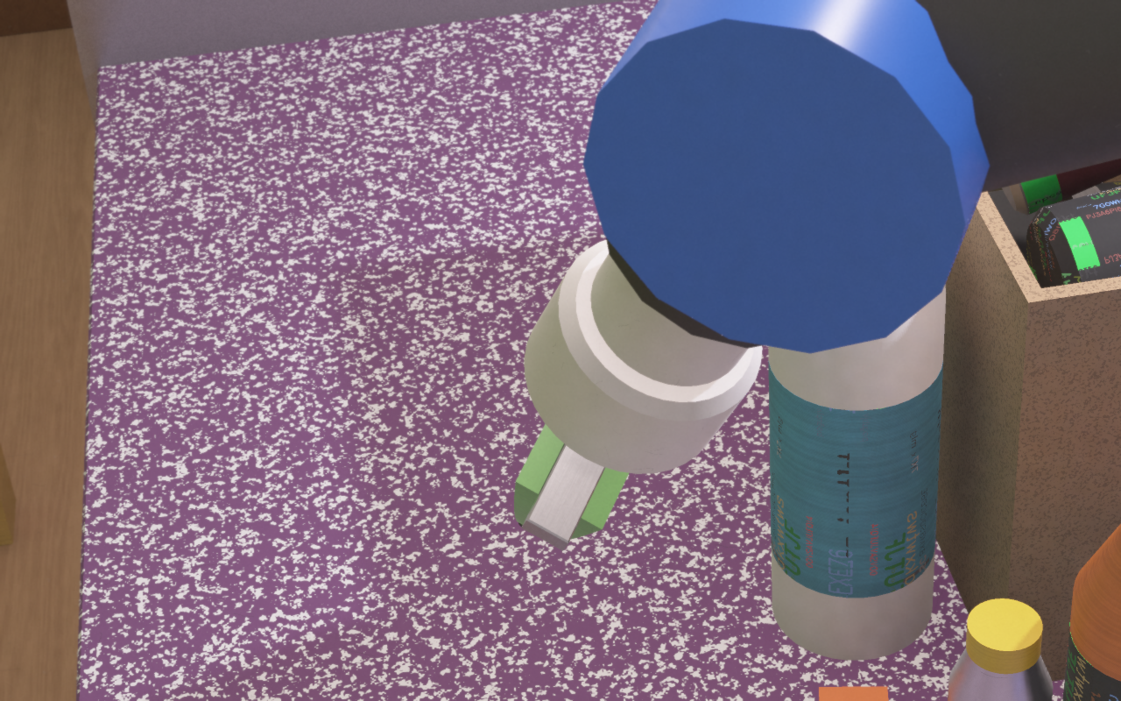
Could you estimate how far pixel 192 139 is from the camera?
58.79 inches

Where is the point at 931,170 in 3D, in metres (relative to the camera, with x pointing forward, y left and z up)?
(0.536, -0.084, 0.041)

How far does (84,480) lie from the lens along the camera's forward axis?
1.237 m

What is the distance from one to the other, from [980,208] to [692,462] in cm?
27.2

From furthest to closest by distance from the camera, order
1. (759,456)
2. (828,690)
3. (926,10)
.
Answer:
(759,456) > (828,690) > (926,10)

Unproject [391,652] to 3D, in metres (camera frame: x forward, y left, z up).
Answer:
(1.120, 0.080, -0.143)

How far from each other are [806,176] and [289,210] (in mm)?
901

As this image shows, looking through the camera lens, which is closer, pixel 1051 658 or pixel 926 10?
pixel 926 10

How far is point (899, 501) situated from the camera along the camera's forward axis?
1.041 metres

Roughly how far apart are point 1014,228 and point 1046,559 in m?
0.203

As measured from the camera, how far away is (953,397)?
3.551 ft

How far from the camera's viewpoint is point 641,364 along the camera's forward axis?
2.182ft

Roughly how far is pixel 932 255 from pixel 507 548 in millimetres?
643

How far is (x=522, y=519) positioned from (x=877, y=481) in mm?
335

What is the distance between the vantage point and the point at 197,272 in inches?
54.26

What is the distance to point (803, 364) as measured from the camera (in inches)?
39.42

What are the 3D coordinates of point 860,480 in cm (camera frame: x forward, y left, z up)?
(102.8, -13.1, -5.7)

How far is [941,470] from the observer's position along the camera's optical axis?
3.690 feet

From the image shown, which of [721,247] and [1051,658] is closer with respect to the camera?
[721,247]

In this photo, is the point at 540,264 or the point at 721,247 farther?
the point at 540,264

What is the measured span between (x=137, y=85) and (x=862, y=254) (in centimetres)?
106.4

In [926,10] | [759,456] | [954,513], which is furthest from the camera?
[759,456]

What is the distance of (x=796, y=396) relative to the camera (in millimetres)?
1015
